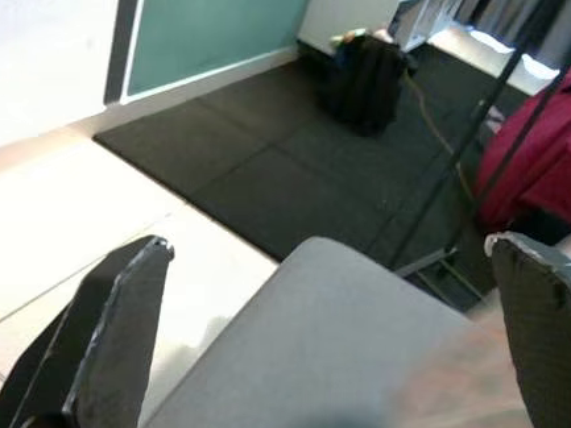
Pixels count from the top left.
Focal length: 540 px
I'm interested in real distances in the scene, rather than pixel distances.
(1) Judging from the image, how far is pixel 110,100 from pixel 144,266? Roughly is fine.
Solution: ~1500mm
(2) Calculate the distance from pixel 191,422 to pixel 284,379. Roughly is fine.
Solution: ~124mm
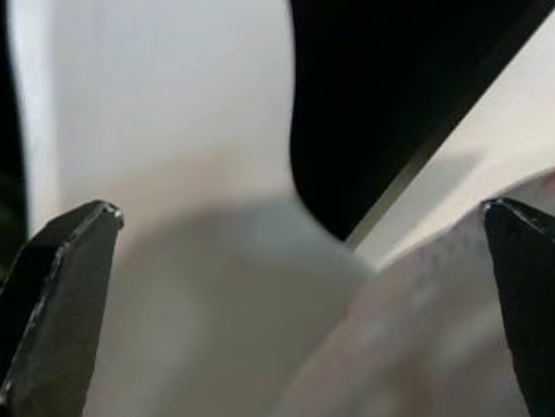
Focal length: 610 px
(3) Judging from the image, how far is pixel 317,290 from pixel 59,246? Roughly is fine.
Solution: ~730mm
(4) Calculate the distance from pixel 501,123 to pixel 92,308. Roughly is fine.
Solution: ~795mm
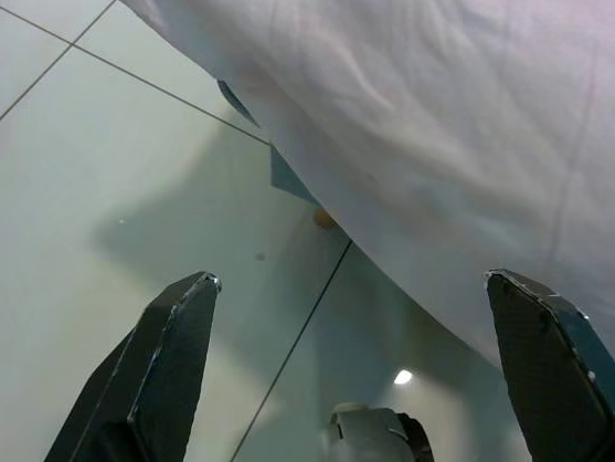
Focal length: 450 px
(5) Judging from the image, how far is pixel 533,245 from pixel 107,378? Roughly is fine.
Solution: ~155mm
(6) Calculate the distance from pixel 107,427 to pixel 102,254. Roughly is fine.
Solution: ~673mm
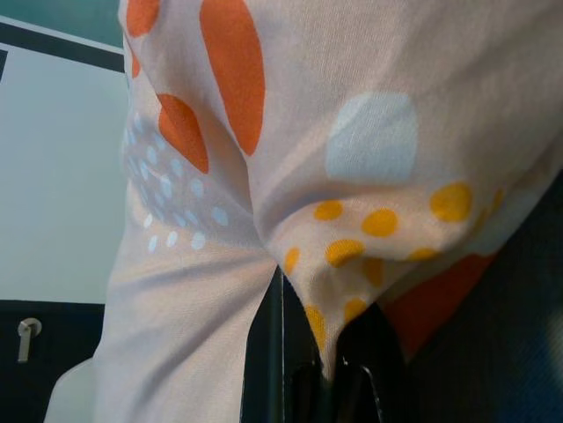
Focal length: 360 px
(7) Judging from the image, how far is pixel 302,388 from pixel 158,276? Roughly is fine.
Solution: ~87mm
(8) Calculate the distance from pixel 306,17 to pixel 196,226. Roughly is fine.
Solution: ~84mm
